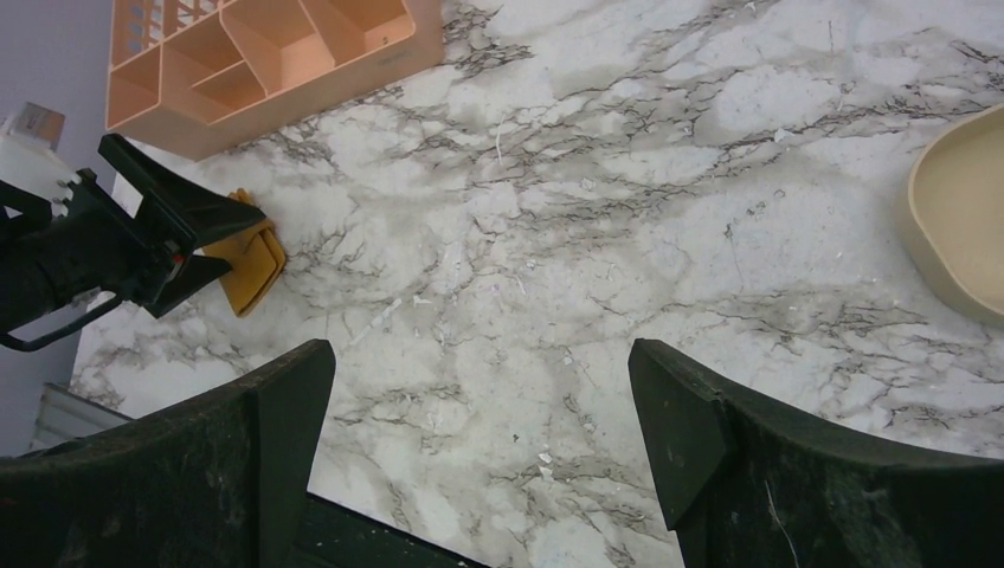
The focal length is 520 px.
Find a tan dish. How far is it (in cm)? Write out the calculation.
Pixel: (950, 206)
Endpoints: (950, 129), (950, 305)
Apparent size = 305 - 129 = 176 px
Actual size ≈ 8.7 cm
Distance = focal length * actual size / apparent size = 520 * 8.7 / 176 = 25.7 cm
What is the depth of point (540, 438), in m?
0.352
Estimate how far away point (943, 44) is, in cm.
28.1
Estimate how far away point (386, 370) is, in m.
0.414
